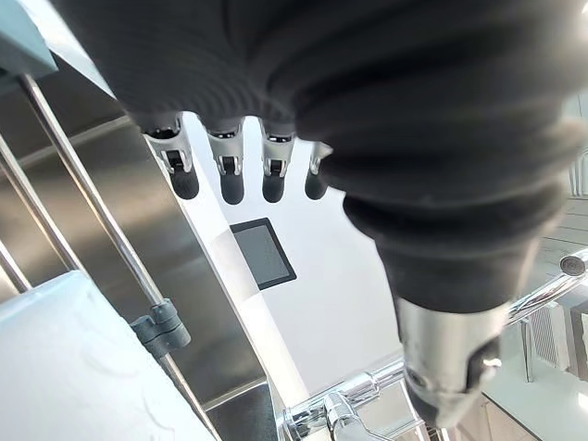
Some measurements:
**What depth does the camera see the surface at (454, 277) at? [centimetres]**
6.2 centimetres.

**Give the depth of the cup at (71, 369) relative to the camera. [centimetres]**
13.4 centimetres.

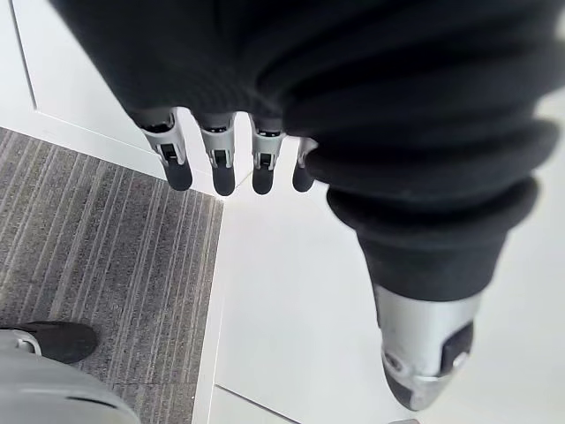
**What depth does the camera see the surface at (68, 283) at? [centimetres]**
49.5 centimetres.

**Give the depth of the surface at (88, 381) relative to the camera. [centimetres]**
16.8 centimetres.

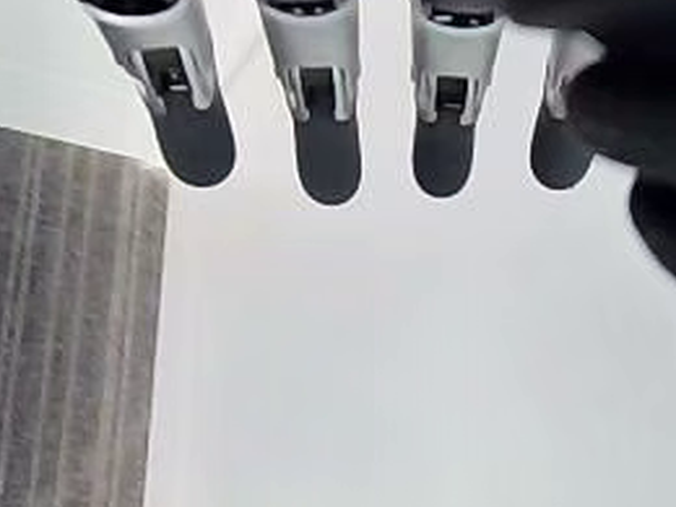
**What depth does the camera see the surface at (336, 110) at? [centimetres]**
17.3 centimetres.

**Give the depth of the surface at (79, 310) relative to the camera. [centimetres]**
65.5 centimetres.

